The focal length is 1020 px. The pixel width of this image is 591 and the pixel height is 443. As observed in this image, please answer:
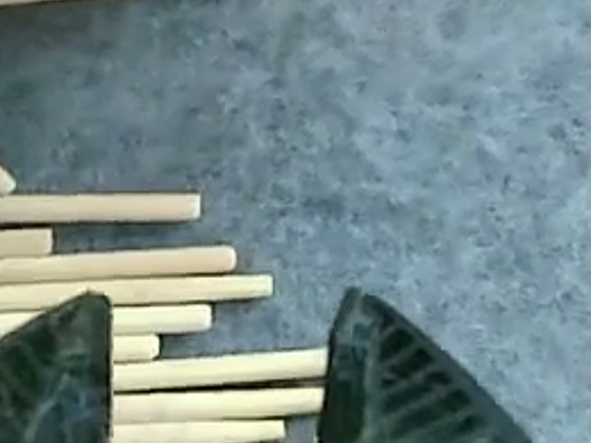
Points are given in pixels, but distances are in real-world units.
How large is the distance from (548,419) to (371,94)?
0.08 metres

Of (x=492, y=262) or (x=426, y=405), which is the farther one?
(x=492, y=262)

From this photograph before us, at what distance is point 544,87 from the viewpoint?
0.774ft

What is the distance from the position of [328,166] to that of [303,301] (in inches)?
1.18

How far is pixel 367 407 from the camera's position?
0.363 feet

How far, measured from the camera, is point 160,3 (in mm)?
231

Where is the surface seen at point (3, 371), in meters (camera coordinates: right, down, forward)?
(-0.032, 0.017, 0.113)

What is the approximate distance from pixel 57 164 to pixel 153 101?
0.03 m

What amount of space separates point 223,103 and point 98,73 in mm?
29

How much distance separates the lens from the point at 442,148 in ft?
0.76

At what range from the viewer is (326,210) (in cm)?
22.8

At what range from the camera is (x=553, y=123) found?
23.5 cm

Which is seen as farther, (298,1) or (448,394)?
(298,1)

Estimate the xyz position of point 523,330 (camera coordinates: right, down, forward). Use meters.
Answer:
(0.048, 0.023, 0.228)

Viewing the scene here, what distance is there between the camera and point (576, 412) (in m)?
0.23

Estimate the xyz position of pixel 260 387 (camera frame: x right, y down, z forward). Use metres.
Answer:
(-0.008, 0.035, 0.221)

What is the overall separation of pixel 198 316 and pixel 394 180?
53 millimetres

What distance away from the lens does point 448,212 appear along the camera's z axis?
23.0 cm

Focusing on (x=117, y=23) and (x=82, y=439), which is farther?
(x=117, y=23)

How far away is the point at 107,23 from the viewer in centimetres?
22.9
